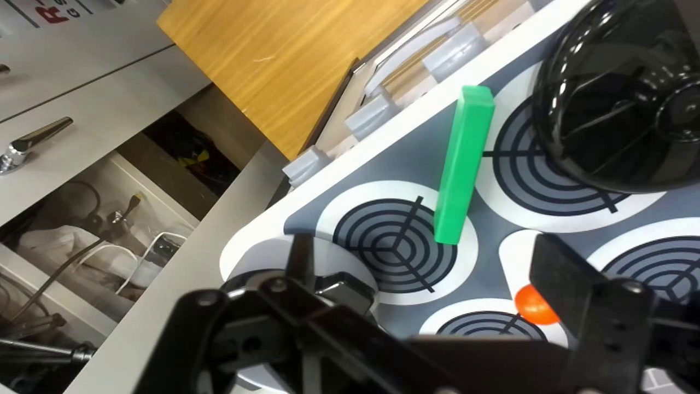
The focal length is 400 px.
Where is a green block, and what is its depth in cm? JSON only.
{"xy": [470, 125], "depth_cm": 20.2}
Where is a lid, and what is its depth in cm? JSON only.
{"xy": [616, 97], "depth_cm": 20.2}
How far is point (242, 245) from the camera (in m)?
0.318
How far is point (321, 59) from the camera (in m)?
0.747
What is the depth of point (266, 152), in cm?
100.5
